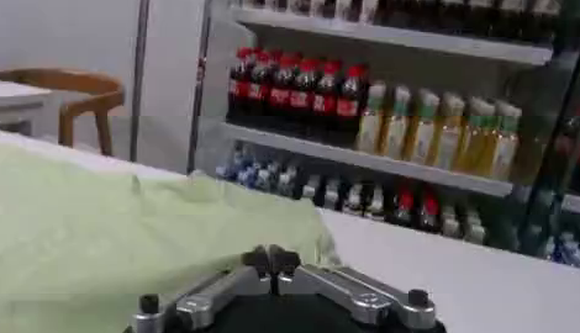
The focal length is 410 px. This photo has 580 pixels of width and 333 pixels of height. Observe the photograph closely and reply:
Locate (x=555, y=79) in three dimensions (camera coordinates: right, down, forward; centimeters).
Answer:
(66.3, -21.7, 106.7)

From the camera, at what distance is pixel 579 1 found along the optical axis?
102.5cm

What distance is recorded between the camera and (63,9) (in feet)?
6.55

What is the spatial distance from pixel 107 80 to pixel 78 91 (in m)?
0.24

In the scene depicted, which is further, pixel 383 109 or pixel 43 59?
pixel 43 59

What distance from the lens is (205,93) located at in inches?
53.36

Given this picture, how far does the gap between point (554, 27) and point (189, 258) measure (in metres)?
1.17

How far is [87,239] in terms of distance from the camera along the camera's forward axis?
35.2cm

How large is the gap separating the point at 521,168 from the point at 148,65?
1.62 m

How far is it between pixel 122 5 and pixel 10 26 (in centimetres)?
71.3

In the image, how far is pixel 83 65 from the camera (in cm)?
204.6

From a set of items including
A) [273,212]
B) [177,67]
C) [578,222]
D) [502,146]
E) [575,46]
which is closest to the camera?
[273,212]

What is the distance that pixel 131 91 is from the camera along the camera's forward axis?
2.01 metres

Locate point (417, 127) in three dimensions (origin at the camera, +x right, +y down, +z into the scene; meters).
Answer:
(0.364, -0.111, 1.202)

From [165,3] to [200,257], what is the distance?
1801 millimetres

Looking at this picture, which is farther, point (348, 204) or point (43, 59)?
point (43, 59)

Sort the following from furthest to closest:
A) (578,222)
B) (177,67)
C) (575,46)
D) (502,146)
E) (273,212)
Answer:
(177,67) > (578,222) > (502,146) > (575,46) > (273,212)

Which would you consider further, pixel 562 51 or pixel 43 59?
pixel 43 59

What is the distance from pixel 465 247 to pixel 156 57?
1.79 m

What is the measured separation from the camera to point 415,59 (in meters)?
1.50

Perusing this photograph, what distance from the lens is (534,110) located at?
114.2cm

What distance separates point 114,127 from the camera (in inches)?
81.89

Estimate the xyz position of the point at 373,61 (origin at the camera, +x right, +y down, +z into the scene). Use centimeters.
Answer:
(30.1, -38.5, 152.4)
